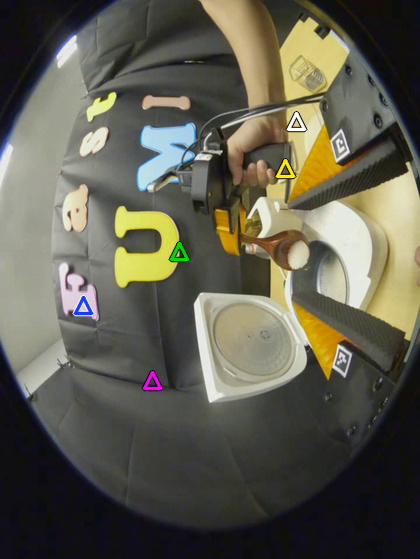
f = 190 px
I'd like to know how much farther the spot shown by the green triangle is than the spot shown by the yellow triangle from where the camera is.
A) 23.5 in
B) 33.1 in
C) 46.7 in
A) 23.5 in
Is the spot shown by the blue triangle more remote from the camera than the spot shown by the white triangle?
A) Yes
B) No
A) Yes
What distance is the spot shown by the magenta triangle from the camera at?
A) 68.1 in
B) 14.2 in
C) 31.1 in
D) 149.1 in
C) 31.1 in
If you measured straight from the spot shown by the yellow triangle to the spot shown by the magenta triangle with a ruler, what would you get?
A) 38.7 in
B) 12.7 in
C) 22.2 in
A) 38.7 in
